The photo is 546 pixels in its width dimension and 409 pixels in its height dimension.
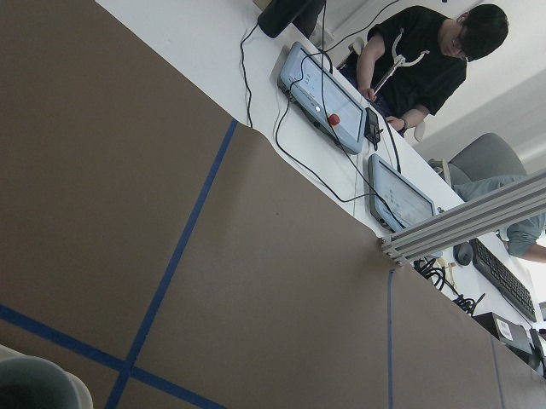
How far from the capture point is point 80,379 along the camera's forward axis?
334mm

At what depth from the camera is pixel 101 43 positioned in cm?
50.7

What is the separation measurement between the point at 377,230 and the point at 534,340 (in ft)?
2.53

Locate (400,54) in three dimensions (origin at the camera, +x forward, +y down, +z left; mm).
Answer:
(1819, -702, -583)

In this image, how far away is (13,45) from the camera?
0.42 m

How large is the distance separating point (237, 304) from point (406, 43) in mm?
1701

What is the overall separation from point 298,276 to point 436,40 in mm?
1618

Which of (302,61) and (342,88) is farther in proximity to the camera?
(342,88)

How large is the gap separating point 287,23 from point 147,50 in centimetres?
57.9

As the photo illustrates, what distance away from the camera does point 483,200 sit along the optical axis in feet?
2.09

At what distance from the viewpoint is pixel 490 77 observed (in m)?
2.43

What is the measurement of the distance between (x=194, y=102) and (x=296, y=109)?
448 millimetres

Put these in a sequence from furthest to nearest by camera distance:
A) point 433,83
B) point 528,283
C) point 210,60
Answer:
point 433,83 > point 528,283 > point 210,60

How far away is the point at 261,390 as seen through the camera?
0.45 meters

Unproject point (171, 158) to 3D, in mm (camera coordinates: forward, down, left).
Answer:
(505, -62, 129)

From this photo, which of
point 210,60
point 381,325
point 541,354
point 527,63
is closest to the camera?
point 381,325

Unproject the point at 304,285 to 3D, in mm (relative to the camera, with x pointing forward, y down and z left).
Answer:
(574, 115, -46)

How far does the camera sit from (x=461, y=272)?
48.95 inches

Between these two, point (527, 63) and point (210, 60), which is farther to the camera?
point (527, 63)

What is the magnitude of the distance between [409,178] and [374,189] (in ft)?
1.00

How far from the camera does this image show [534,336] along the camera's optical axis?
4.286 ft

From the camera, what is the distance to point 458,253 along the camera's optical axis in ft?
4.14
